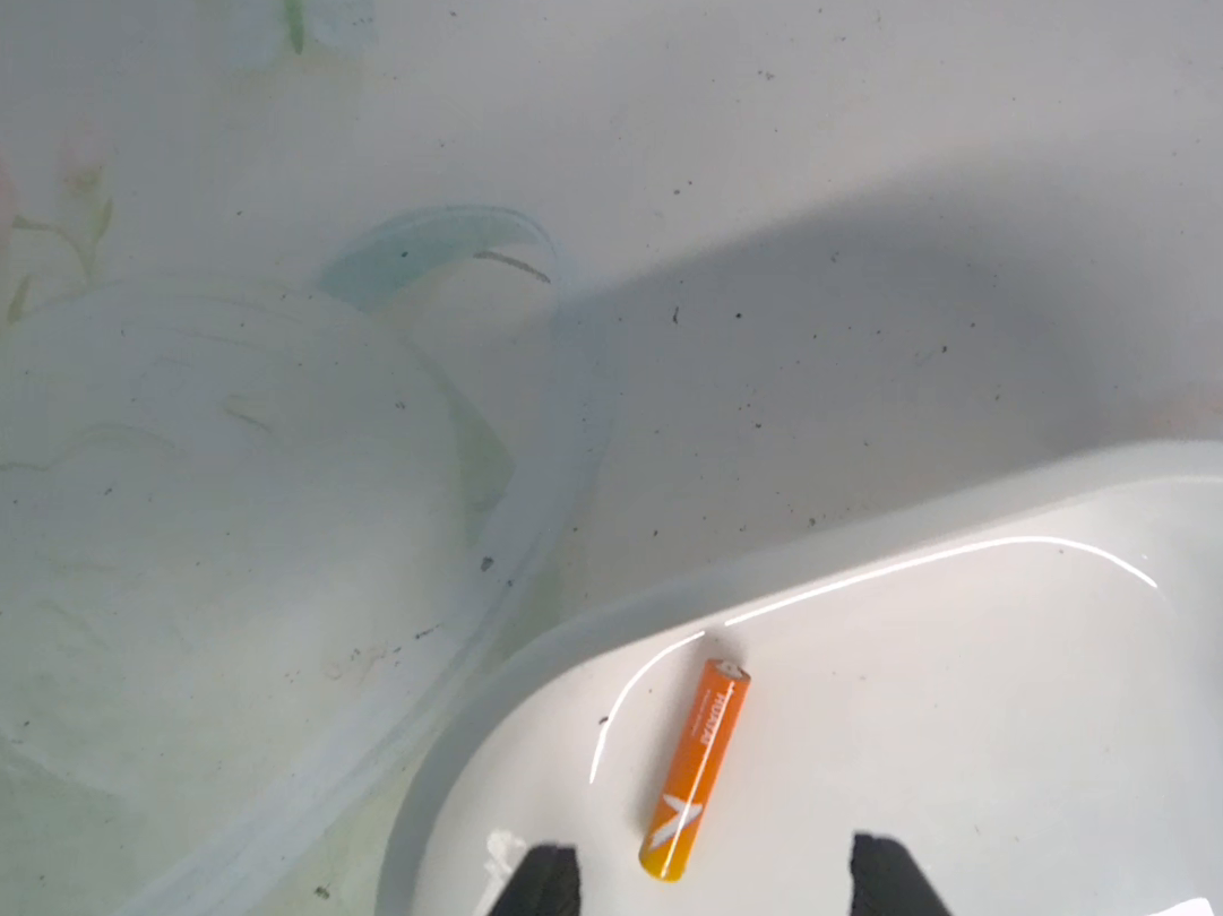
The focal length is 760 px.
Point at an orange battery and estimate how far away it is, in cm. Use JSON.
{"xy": [695, 762], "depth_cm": 15.8}
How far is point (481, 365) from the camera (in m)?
0.169
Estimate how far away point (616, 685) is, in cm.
16.3
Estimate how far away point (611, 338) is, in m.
0.166
